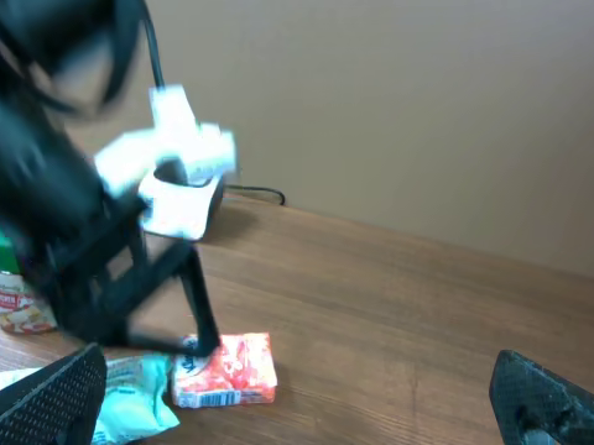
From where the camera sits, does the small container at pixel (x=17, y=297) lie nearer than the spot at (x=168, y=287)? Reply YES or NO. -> YES
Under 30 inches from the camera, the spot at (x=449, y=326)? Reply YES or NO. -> YES
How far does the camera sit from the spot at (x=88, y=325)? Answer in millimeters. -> 166 millimeters
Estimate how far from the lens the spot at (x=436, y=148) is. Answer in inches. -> 22.3 inches
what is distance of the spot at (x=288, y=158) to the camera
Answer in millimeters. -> 616 millimeters
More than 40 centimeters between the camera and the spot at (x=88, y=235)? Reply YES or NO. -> NO
